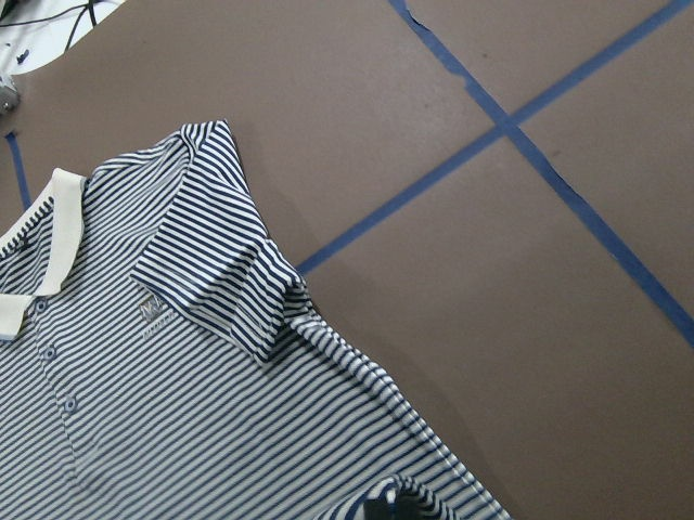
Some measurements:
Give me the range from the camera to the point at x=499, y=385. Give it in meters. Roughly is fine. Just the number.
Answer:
0.29
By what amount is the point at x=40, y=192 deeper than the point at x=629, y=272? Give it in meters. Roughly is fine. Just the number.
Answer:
0.22
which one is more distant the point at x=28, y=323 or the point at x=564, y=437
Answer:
point at x=28, y=323
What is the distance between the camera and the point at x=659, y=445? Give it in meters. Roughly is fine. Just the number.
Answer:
0.26
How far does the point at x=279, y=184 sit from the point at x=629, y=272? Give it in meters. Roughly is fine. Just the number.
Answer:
0.25
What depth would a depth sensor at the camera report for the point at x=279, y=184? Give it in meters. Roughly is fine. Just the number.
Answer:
0.40
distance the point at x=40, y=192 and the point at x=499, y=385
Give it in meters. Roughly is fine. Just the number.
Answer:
0.47
